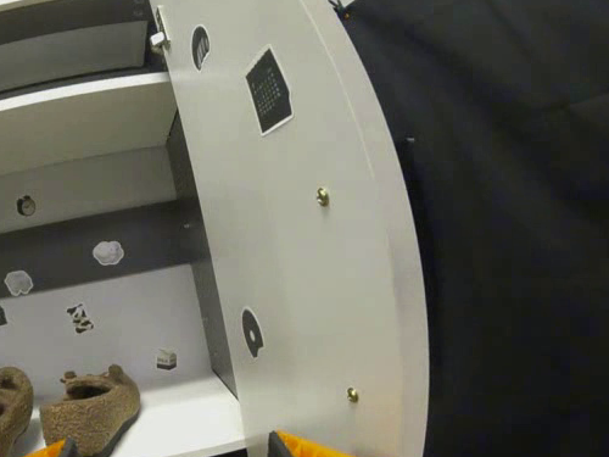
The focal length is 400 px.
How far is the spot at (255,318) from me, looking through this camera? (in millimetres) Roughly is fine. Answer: Looks like 316mm.
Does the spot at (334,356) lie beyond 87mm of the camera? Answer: yep
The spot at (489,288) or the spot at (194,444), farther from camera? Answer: The spot at (489,288).
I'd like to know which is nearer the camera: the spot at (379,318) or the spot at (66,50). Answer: That's the spot at (379,318).
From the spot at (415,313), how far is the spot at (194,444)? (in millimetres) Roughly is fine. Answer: Somewhere around 372mm.
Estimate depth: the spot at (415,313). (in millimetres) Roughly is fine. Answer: I'd estimate 160mm.
